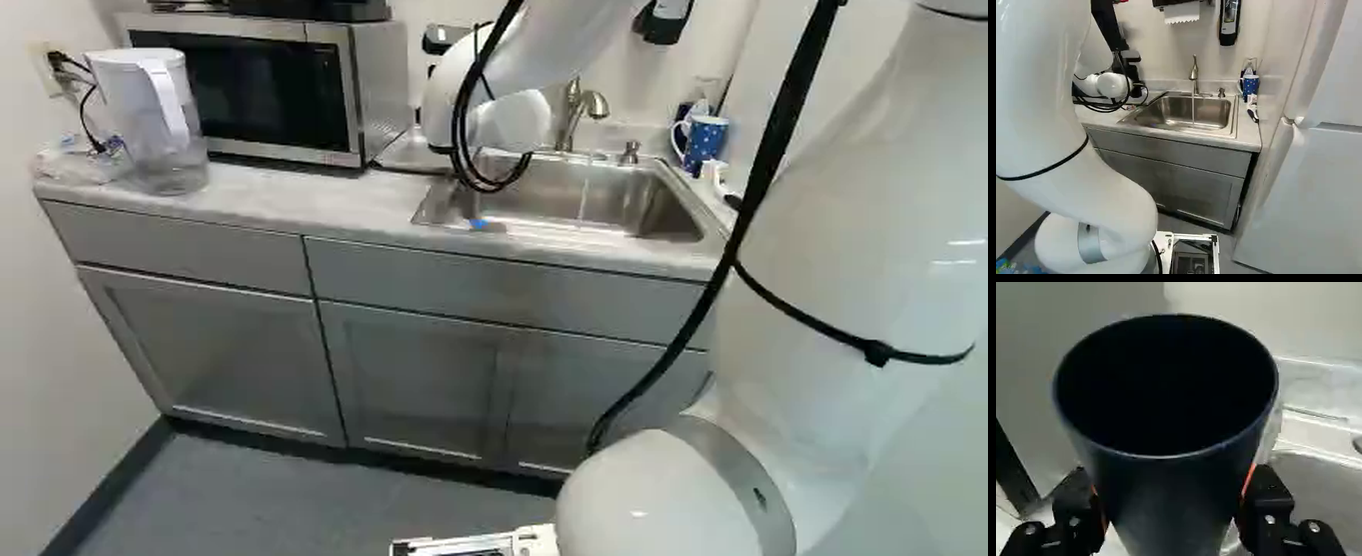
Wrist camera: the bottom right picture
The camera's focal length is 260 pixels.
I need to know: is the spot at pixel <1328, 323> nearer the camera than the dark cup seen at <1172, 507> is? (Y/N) N
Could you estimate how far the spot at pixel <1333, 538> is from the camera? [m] About 0.118 m
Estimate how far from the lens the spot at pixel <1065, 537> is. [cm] About 11.5 cm
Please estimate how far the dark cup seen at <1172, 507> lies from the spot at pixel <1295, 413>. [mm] About 457 mm
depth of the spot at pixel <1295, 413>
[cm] About 48.9 cm
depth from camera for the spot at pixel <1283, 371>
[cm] About 48.4 cm
